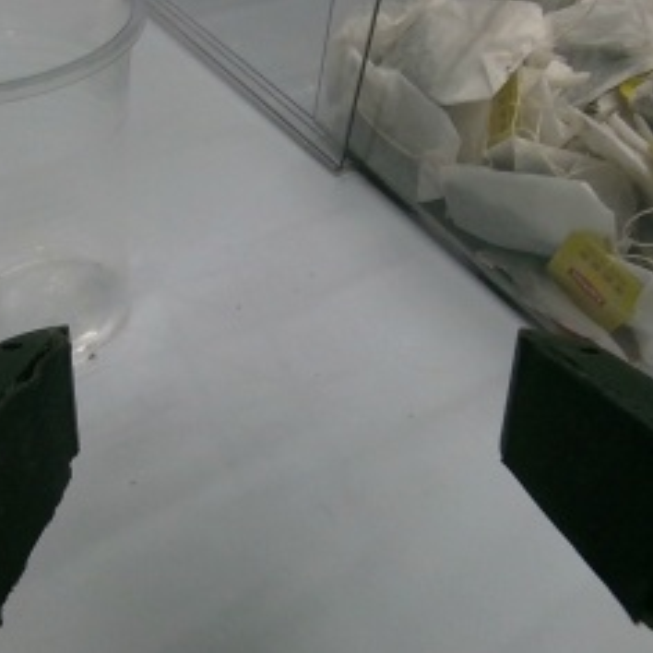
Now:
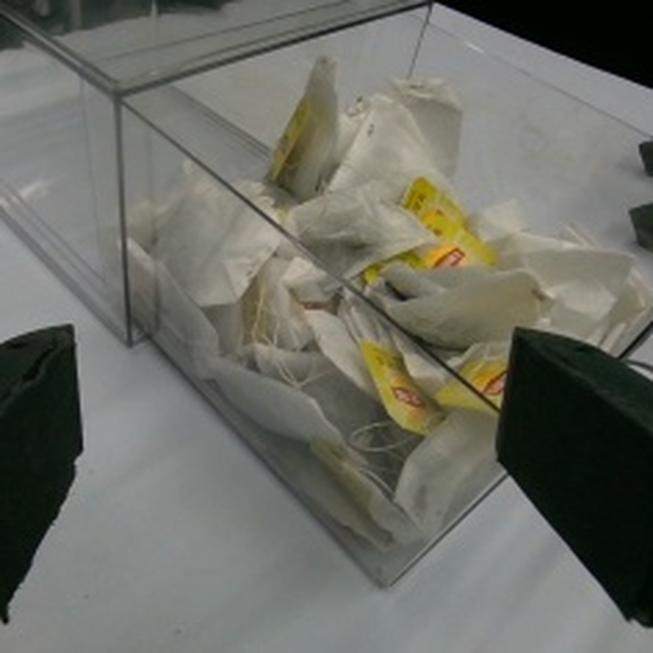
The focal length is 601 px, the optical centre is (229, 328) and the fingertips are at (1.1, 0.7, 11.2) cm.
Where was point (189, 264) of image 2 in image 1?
[433, 66]
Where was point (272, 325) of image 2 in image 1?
[534, 118]
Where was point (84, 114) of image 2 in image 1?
out of view
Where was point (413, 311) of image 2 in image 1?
out of view
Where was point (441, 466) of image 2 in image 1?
out of view
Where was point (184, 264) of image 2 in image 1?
[426, 67]
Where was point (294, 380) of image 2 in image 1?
[560, 170]
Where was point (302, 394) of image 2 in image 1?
[572, 181]
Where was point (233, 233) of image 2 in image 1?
[488, 32]
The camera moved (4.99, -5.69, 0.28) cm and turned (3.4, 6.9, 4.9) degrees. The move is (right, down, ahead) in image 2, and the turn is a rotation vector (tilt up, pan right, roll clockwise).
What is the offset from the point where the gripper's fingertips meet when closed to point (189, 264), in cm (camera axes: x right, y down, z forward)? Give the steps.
In image 1: (433, 66)
Lens distortion: small
Corrected for the turn = (433, 66) rotated by (-3.4, -6.9, -4.9) degrees = (331, 102)
Shift in y = 102 - 264 = -162 px
Pixels from centre = 102 - 328 = -226 px
Depth = (focal length × move down - pixels from centre × move ahead) / shift = (601 × (-5.69) - (-226) × 0.28) / (-162) = (-3419.69 - (-63.28)) / (-162) = -3356.41 / (-162) = 20.7 cm
Right of the camera = (x - centre x) × depth / focal length = (189 - 229) × 20.7 / 601 = -1.4 cm
Down from the camera = (y - centre y) × depth / focal length = (264 - 328) × 20.7 / 601 = -2.2 cm
Offset = (right, down, depth) - fingertips = (-1.4, -2.2, 20.7) - (1.1, 0.7, 11.2) = (-2.5, -2.9, 9.5) cm
Between the fingers? no
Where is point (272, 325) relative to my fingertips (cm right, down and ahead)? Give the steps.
In image 1: (534, 118)
Lens distortion: small
Corrected for the turn = (534, 118) rotated by (-3.4, -6.9, -4.9) degrees = (427, 146)
Shift in y = 146 - 325 = -179 px
Pixels from centre = 146 - 328 = -182 px
Depth = (focal length × move down - pixels from centre × move ahead) / shift = (601 × (-5.69) - (-182) × 0.28) / (-179) = (-3419.69 - (-50.96)) / (-179) = -3368.73 / (-179) = 18.8 cm
Right of the camera = (x - centre x) × depth / focal length = (272 - 229) × 18.8 / 601 = 1.3 cm
Down from the camera = (y - centre y) × depth / focal length = (325 - 328) × 18.8 / 601 = -0.1 cm
Offset = (right, down, depth) - fingertips = (1.3, -0.1, 18.8) - (1.1, 0.7, 11.2) = (0.2, -0.8, 7.6) cm
Between the fingers? no
